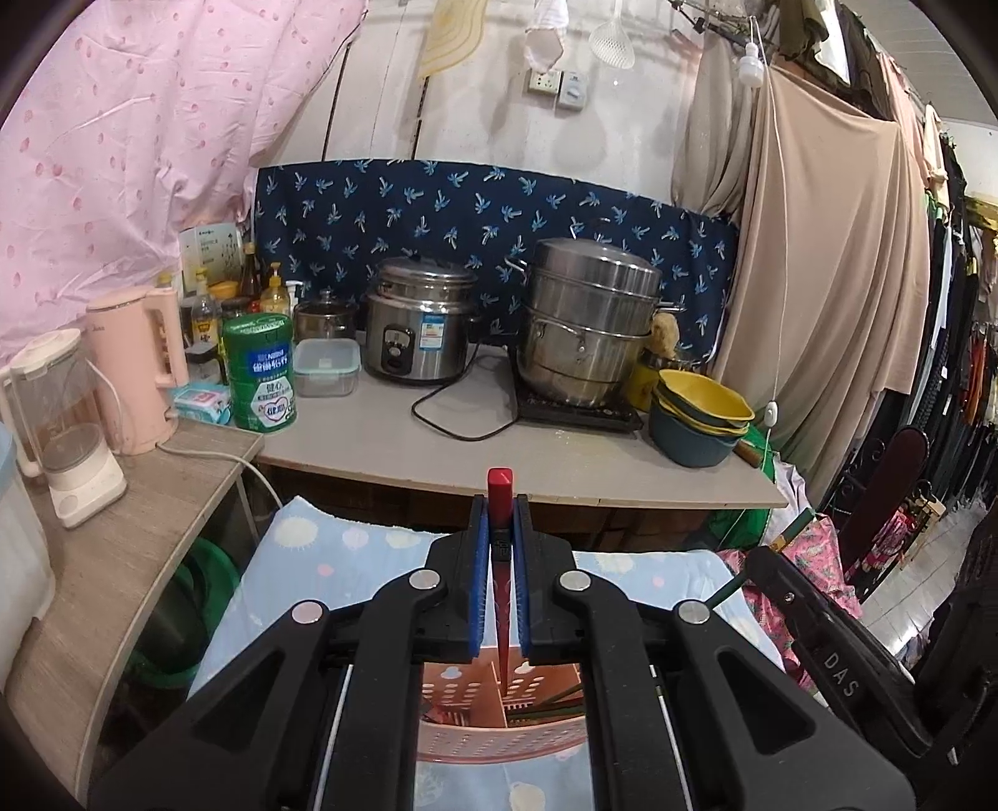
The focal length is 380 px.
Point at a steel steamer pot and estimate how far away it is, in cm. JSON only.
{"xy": [591, 294], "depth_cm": 67.2}
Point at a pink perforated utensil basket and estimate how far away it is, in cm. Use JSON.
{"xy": [469, 697], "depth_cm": 25.5}
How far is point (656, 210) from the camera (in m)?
0.923
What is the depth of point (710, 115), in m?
0.780
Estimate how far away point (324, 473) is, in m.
0.548
